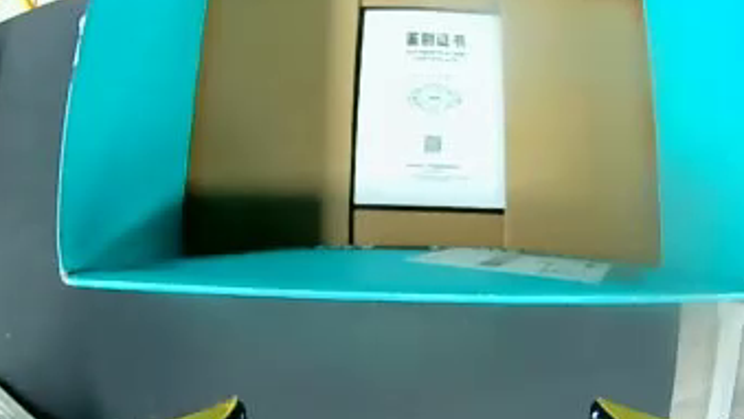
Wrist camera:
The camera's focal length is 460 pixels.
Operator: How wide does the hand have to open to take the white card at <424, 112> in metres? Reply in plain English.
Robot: That'd be about 0.114 meters.
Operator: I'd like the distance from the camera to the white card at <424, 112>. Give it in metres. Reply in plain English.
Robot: About 0.347 meters from the camera.
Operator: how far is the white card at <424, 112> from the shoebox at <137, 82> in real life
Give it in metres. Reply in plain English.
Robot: Approximately 0.213 meters.
